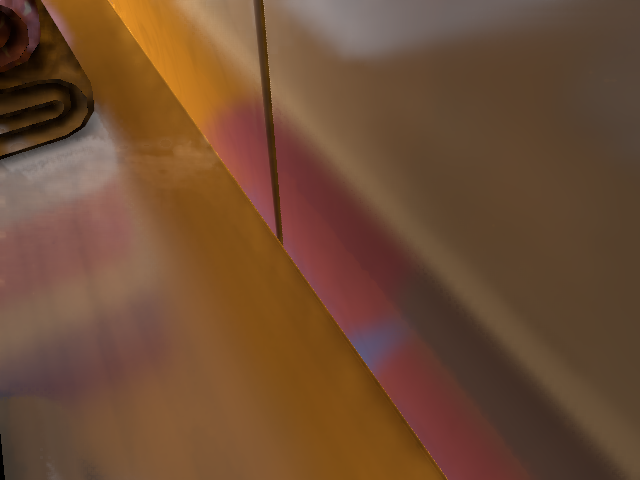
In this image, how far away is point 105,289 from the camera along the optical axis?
0.451 feet

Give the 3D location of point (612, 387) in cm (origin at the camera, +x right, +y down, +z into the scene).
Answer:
(5.4, 2.7, 8.2)

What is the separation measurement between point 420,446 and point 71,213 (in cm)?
13.9

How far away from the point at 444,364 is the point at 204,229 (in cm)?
9.1

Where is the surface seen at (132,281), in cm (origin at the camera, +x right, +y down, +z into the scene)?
(-5.9, 1.3, 14.0)

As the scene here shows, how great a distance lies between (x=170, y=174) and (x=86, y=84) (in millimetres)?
53

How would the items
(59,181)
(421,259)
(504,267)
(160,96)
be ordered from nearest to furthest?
(504,267) → (421,259) → (59,181) → (160,96)

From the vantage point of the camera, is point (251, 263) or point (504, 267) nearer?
point (504, 267)

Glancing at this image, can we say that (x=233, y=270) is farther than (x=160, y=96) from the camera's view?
No

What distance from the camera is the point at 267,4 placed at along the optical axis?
5.70 inches

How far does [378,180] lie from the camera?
0.416 ft

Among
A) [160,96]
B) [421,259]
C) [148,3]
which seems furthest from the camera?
[148,3]

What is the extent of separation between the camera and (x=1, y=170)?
0.174m

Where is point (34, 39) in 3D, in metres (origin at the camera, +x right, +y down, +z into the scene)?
(-0.096, -0.067, 0.148)

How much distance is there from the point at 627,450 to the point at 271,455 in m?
0.075

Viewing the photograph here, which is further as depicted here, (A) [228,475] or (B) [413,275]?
(B) [413,275]

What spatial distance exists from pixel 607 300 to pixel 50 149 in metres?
0.199

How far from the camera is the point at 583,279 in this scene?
78mm

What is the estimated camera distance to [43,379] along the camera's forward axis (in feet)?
0.388

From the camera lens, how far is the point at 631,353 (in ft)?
0.248

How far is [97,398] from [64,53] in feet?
0.472

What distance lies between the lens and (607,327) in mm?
78

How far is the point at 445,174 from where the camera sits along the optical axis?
0.328ft
